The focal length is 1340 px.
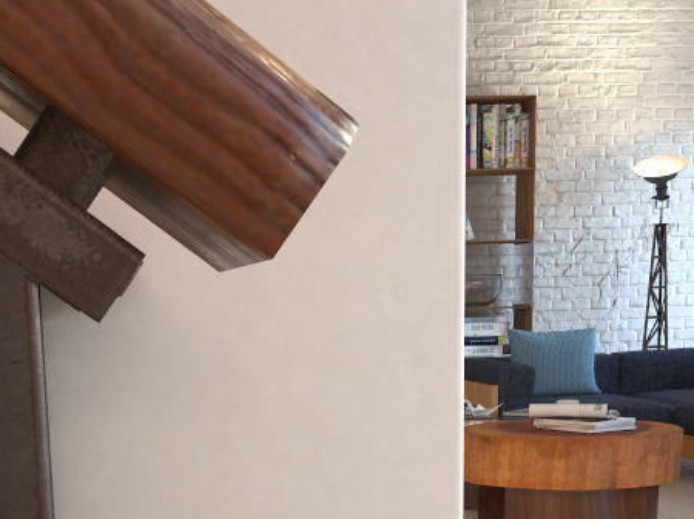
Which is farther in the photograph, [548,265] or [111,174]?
[548,265]

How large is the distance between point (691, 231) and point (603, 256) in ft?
2.02

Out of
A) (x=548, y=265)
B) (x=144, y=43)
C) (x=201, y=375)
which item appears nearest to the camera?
(x=144, y=43)

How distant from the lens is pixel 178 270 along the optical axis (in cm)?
128

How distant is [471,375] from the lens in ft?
25.5

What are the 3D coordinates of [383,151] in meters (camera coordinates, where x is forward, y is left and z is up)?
(1.32, -0.03, 0.09)

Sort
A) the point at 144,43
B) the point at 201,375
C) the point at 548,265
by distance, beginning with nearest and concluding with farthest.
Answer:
the point at 144,43, the point at 201,375, the point at 548,265

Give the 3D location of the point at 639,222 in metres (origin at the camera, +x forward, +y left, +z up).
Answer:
(9.38, -1.91, 0.21)

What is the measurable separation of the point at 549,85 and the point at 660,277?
1415mm

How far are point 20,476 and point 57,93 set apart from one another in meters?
0.92

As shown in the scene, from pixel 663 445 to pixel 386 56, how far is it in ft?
14.3

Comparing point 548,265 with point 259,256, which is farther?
point 548,265

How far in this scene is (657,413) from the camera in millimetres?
7448

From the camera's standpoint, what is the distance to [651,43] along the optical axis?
9421 millimetres

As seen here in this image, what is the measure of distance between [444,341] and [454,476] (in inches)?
5.2

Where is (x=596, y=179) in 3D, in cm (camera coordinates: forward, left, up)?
(933, -161, 48)

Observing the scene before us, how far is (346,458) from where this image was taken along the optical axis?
1.30 meters

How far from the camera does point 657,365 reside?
327 inches

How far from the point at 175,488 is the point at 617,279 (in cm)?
830

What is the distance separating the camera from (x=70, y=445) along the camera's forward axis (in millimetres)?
1253

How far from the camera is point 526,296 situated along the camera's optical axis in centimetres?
889

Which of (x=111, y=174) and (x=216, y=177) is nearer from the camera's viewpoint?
(x=216, y=177)

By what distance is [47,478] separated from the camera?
3.79 feet
